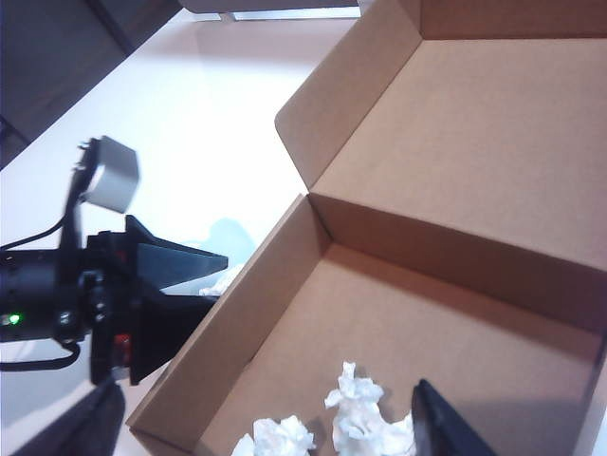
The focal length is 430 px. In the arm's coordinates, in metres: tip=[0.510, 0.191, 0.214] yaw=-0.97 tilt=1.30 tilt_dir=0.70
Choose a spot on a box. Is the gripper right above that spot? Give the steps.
Box: at (439, 256)
Going straight down, the gripper lands: below the picture
Offset right in the picture: about 0.042 m
Offset up in the picture: about 0.135 m
Picture right, in the arm's axes = (cos(yaw), sin(yaw)) = (cos(-0.97), sin(-0.97)) = (0.565, -0.825)
Picture up, in the arm's axes = (-sin(yaw), cos(yaw)) = (0.825, 0.565)
Move = offset right * picture right + offset up * picture up = 0.042 * (0.565, -0.825) + 0.135 * (0.825, 0.565) = (0.135, 0.042) m
Target = tip + move = (0.510, 0.191) + (0.135, 0.042) = (0.645, 0.233) m
Distance to move = sqrt(0.135^2 + 0.042^2) = 0.141 m
Lined up (within 0.02 m)? 0.141 >= 0.02, so no
